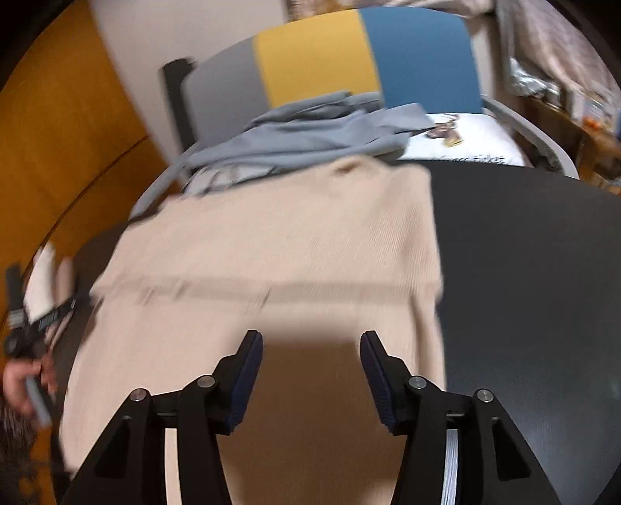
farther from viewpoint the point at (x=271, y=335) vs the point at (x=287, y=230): The point at (x=287, y=230)
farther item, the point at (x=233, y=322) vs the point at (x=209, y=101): The point at (x=209, y=101)
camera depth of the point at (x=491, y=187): 21 centimetres
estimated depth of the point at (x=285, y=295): 18 centimetres
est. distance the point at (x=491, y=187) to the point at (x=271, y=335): 29 centimetres
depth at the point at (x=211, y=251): 23 centimetres
